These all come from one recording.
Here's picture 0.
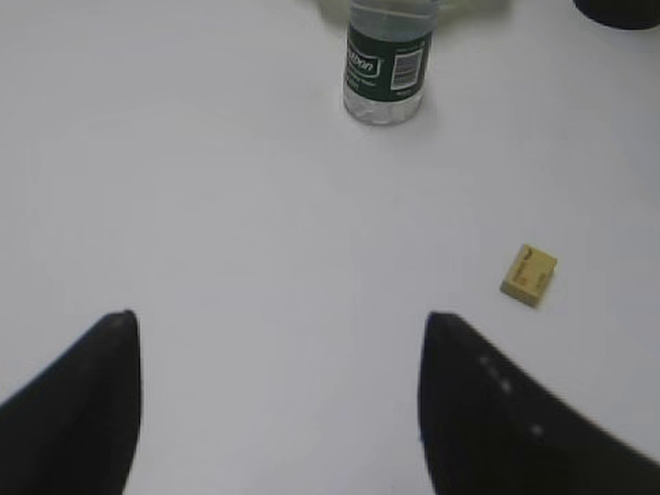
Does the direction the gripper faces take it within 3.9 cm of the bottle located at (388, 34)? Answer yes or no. No
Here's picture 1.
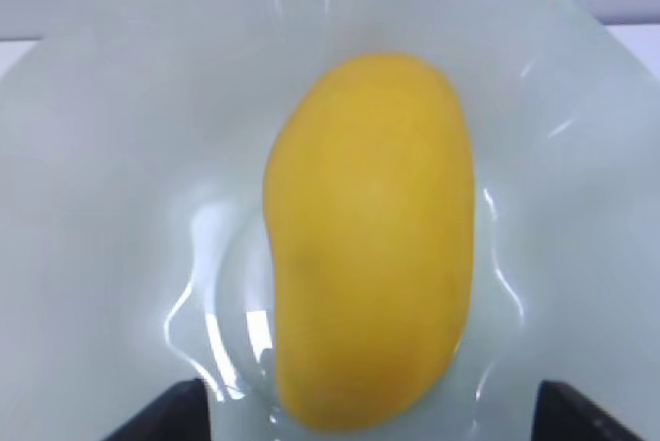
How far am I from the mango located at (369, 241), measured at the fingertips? 5.3 cm
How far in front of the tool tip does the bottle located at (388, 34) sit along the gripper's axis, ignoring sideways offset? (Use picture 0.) 34.0 cm
